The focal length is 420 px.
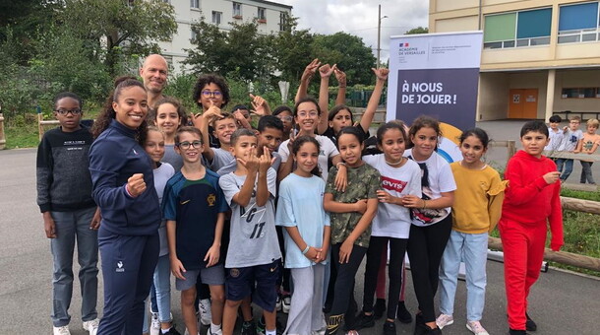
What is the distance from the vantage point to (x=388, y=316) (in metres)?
3.54

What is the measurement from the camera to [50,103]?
59.9ft

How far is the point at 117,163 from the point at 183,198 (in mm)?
654

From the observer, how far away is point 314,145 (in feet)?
10.7

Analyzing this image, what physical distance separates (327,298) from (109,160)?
2.38 meters

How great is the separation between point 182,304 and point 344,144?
5.82 feet

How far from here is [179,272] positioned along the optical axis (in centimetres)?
307

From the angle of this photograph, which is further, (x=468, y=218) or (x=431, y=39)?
(x=431, y=39)

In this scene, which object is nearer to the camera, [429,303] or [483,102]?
[429,303]

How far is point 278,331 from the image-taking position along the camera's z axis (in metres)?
3.52

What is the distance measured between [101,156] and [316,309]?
6.59 ft

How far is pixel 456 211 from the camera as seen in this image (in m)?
3.63

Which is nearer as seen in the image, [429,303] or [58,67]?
[429,303]

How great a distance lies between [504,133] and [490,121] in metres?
8.88

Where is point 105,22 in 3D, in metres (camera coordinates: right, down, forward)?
(-11.97, -8.94, 25.95)

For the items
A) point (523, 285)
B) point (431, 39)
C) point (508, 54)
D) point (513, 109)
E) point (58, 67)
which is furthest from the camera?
point (513, 109)

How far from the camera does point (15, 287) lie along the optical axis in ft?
14.3

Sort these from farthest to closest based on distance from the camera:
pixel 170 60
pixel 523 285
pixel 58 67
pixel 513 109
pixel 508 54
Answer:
pixel 170 60 → pixel 513 109 → pixel 508 54 → pixel 58 67 → pixel 523 285

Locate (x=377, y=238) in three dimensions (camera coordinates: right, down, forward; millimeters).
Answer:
(642, 593, 3506)

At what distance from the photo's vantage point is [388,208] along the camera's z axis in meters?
3.43

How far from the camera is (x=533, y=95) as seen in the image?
30391mm

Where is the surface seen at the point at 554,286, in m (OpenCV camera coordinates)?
(2.69, 1.26, 4.46)

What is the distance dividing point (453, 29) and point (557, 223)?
1040 inches
